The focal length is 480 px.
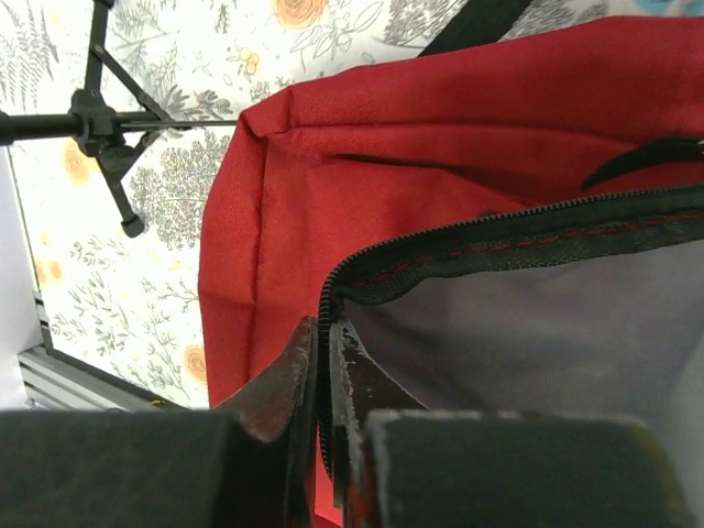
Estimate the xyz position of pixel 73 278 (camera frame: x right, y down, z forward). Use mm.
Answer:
(-296, 16, 487)

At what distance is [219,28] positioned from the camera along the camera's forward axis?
0.306 m

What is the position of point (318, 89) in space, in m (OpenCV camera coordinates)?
(-0.016, -0.081, 0.222)

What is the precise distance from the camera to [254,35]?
295 millimetres

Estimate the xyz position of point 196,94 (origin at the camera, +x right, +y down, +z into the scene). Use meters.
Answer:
(-0.110, -0.120, 0.331)

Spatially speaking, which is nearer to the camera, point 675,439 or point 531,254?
point 531,254

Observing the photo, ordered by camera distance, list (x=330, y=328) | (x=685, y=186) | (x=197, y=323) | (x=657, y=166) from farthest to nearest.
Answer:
(x=197, y=323), (x=657, y=166), (x=685, y=186), (x=330, y=328)

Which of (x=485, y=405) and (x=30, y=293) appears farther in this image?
(x=30, y=293)

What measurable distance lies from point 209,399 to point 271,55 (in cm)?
23.5

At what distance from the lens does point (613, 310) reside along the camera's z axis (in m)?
0.187

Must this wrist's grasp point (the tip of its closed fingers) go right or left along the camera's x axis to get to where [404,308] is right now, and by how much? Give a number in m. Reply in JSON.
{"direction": "right", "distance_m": 0.028}

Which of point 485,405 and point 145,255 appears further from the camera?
point 145,255

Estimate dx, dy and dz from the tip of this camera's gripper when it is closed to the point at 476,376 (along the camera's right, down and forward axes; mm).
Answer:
(59, 26, 48)

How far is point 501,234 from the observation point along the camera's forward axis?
0.161 metres

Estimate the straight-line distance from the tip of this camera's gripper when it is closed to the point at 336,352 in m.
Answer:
0.038

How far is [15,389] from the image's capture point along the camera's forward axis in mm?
617

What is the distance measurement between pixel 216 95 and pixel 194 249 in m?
0.122

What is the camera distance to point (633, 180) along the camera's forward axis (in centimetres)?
18.7

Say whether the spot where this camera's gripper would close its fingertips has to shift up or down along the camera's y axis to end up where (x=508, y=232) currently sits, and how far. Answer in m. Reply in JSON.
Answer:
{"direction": "up", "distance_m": 0.030}

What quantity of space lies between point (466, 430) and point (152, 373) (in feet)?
1.584

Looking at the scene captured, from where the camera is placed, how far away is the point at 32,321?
0.617 metres

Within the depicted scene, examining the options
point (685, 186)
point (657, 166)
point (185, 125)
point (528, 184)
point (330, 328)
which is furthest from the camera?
point (185, 125)

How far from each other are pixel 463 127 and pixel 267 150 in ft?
0.341

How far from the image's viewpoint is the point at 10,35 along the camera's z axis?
423mm

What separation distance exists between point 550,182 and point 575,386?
0.086 m

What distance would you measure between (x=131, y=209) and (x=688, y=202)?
36.0cm

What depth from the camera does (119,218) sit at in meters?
0.416
